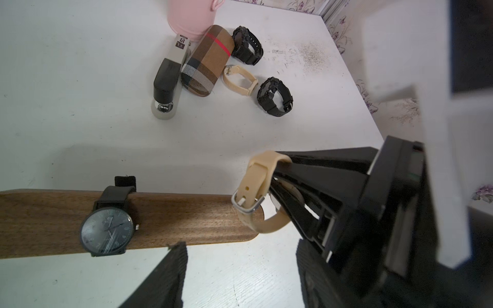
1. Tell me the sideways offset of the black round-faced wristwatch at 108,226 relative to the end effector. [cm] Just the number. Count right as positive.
-11.8
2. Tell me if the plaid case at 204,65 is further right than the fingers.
Nope.
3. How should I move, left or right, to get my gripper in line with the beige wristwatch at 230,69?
left
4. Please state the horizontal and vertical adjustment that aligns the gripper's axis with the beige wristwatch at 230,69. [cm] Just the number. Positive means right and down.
(-2.8, -6.8)
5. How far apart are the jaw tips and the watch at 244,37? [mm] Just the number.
369
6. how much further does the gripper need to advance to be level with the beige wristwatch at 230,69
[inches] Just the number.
13.0
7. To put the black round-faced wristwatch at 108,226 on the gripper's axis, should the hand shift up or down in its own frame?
down
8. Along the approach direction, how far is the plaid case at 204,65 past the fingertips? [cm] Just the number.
27.8
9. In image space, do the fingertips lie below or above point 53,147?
Below.
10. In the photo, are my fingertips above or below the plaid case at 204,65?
Below.
